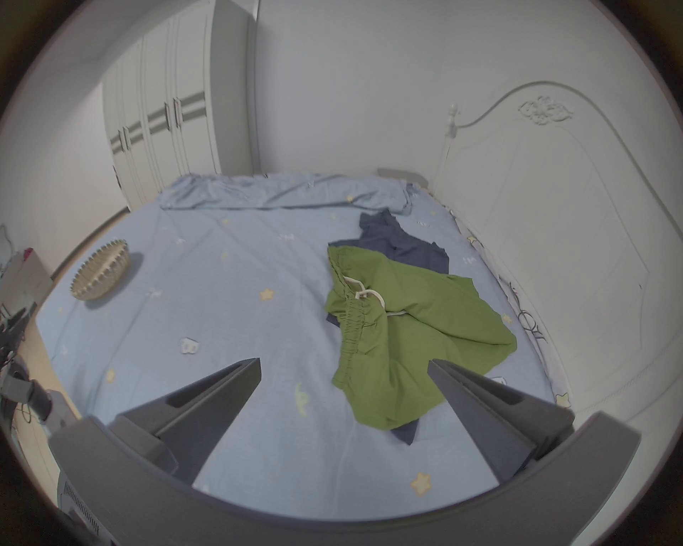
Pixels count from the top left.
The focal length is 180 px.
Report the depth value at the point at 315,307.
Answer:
14.9 in.
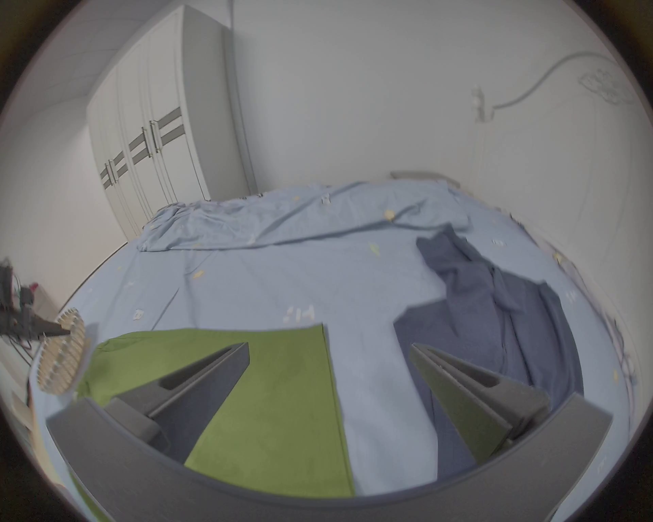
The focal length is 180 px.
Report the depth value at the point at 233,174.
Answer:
46.8 in.
